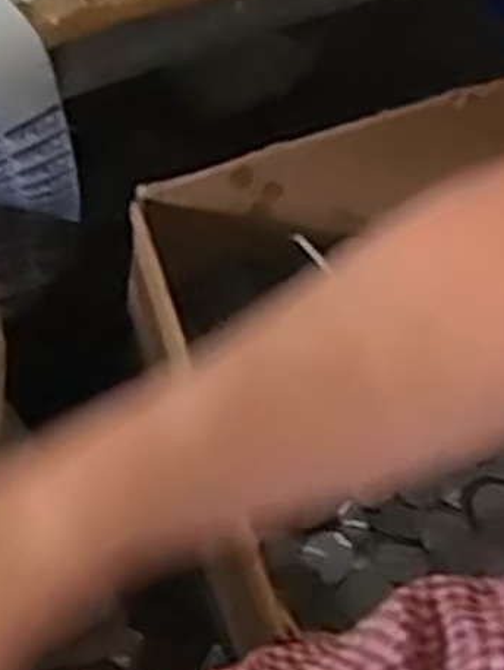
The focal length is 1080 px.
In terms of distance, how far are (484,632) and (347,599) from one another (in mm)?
196

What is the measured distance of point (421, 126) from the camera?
0.71 m

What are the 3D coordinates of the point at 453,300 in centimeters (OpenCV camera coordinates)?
(6.0, -1.1, 32.9)

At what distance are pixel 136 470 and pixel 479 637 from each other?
226 mm

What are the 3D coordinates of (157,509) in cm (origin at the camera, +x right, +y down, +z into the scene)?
(-2.6, 4.7, 29.4)

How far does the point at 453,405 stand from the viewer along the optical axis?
33.9 cm

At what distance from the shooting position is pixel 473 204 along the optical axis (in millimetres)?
338

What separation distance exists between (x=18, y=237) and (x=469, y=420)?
50.8 cm

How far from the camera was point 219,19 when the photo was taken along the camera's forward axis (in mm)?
567

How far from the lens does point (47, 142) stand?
575 millimetres

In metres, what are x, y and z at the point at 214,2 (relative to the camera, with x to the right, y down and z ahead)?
(-0.019, -0.173, 0.552)

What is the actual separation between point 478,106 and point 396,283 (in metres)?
0.42

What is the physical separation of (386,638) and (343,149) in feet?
1.11

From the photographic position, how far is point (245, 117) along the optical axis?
1.42 meters

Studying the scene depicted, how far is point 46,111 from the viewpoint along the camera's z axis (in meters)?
0.54

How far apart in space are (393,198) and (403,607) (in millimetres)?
321

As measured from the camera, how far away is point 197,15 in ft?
1.81

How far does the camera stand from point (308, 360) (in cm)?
30.8
